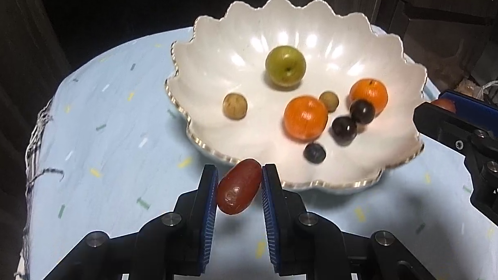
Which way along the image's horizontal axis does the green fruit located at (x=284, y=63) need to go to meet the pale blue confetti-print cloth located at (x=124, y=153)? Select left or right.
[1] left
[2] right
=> 1
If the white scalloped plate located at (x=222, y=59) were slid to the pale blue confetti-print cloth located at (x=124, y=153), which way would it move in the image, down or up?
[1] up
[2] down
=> 2
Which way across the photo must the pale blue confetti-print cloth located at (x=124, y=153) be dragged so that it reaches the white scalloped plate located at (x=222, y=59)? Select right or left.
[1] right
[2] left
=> 1
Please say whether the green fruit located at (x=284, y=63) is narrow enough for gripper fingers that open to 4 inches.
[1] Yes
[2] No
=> 1
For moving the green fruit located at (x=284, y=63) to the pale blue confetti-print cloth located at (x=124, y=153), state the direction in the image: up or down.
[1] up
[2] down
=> 2
